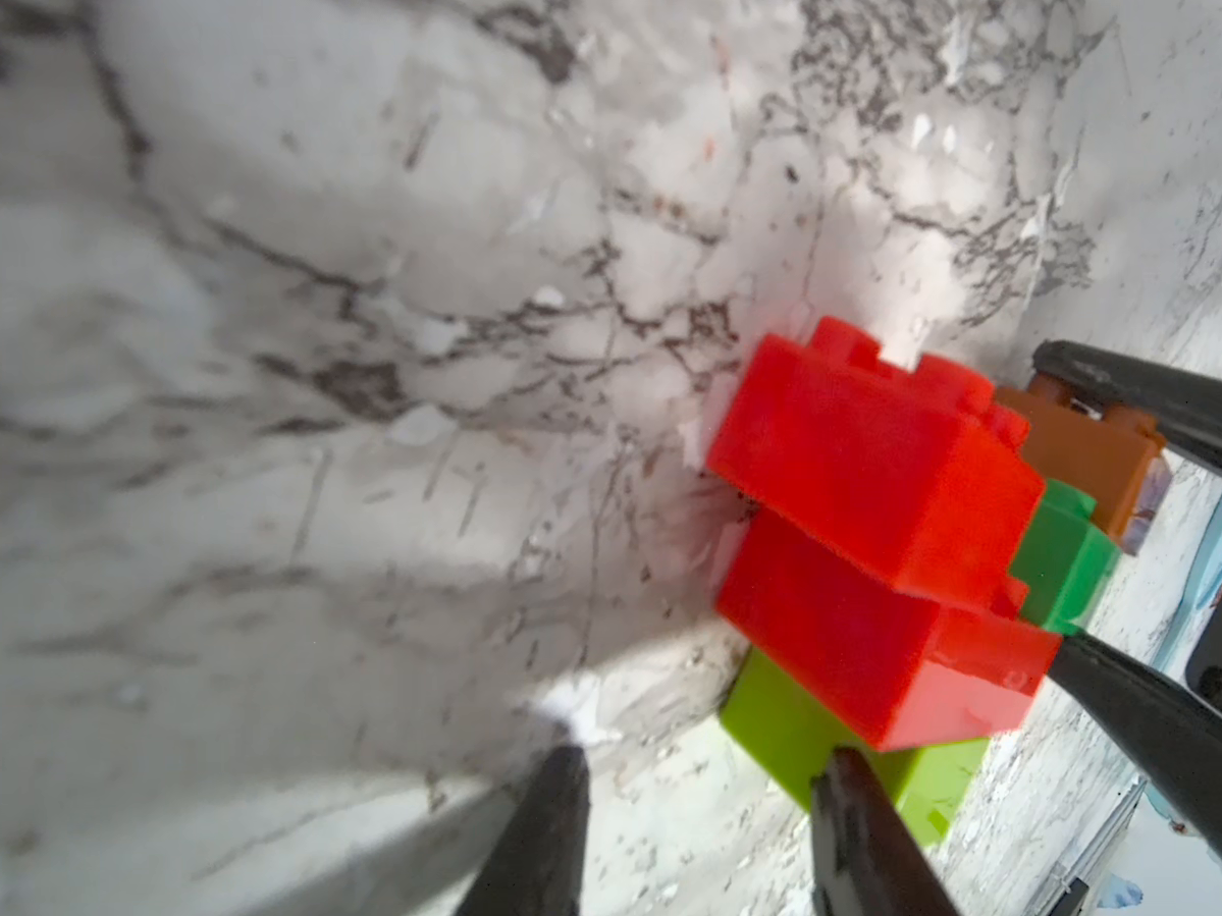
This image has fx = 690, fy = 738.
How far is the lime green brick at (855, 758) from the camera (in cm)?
10.5
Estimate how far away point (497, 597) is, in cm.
7.8
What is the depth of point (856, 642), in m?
0.09
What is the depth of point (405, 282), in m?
0.06
